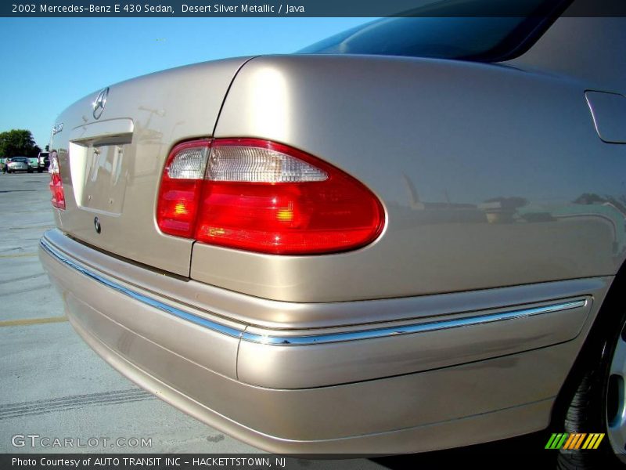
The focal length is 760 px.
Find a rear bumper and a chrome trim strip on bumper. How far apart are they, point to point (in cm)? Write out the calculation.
Rear bumper: at (333, 359), depth ≈ 179.8 cm
Chrome trim strip on bumper: at (329, 336), depth ≈ 181.0 cm
Offset in the image plane ≈ 5.5 cm
Depth offset = 181.0 - 179.8 = 1.2 cm
Distance = √(offset in the image plane² + depth offset²) = √(5.5² + 1.2²) = 5.6 cm
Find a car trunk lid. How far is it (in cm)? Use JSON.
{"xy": [133, 158], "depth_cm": 221.5}
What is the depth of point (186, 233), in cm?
203.0
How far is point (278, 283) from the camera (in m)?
1.830
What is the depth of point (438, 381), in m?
1.909
